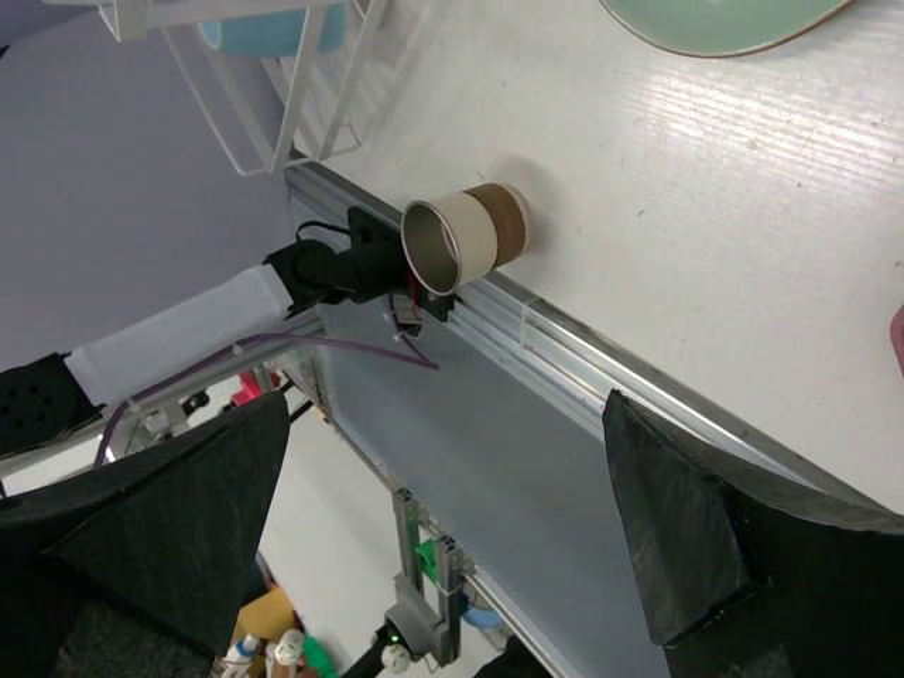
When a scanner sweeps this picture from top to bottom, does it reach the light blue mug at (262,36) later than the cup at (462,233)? no
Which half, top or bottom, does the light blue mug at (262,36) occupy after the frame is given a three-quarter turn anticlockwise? top
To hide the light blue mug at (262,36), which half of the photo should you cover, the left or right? left
